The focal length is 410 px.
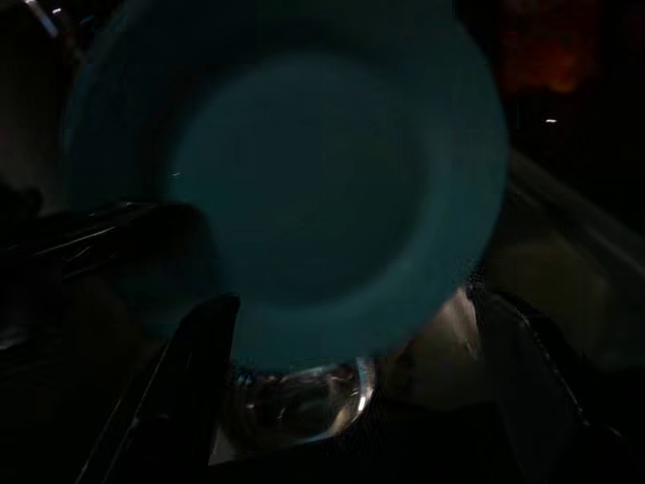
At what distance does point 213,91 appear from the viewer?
176 millimetres

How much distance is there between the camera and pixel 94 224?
0.475ft

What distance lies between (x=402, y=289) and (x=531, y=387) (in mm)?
142

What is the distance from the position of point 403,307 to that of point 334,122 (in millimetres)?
102

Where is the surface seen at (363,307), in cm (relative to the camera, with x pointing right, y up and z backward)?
(2.2, -3.6, -22.4)

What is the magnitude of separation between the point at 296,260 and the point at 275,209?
1.17 inches

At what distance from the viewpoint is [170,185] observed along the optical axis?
0.181m

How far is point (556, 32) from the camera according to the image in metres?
0.396

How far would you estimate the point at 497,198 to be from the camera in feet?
0.661

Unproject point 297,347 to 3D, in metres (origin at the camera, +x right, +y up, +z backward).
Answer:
(-0.013, -0.055, -0.214)

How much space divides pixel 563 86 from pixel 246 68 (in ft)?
1.221

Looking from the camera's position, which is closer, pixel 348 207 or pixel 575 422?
pixel 575 422

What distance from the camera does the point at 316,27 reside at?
0.167 metres

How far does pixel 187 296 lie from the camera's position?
0.183 m

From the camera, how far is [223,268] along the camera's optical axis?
0.193 m

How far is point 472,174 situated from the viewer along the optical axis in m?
0.202

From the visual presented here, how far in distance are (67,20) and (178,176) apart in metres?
0.380

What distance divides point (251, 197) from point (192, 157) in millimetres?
31

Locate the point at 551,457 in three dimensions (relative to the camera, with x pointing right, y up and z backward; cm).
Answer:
(4.0, -3.8, -7.3)

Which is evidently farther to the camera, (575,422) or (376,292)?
(376,292)
